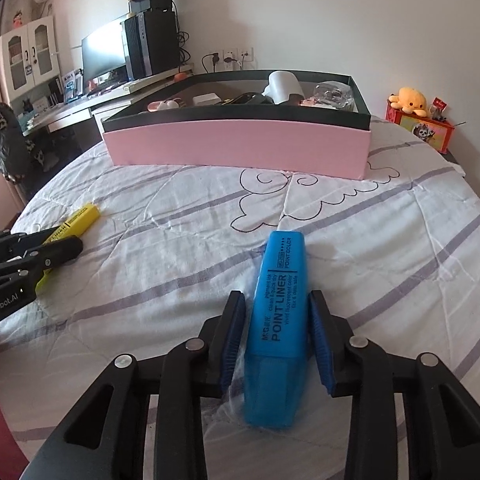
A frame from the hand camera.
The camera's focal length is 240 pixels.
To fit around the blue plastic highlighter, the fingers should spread 1.0 inches.
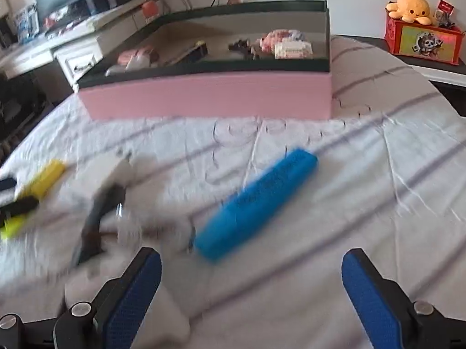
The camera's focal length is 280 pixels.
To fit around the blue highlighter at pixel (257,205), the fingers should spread 1.1 inches.
